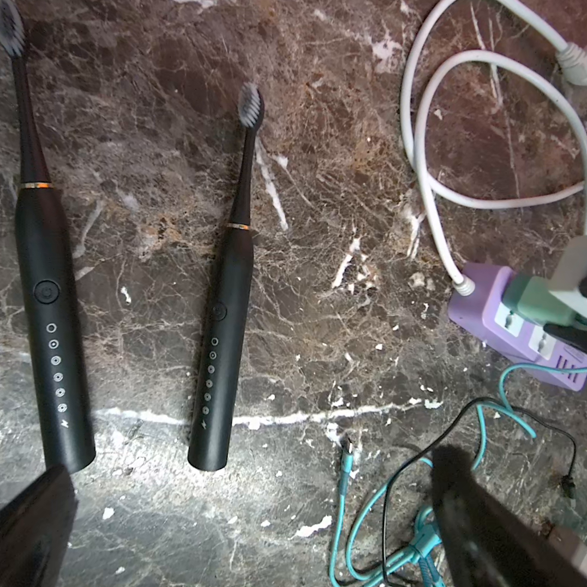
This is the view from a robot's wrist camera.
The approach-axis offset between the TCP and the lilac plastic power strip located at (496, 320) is 179 millimetres.
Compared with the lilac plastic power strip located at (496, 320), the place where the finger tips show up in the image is lower.
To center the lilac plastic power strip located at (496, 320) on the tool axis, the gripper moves 192 millimetres to the right and 70 millimetres down.
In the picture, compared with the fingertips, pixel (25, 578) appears lower.
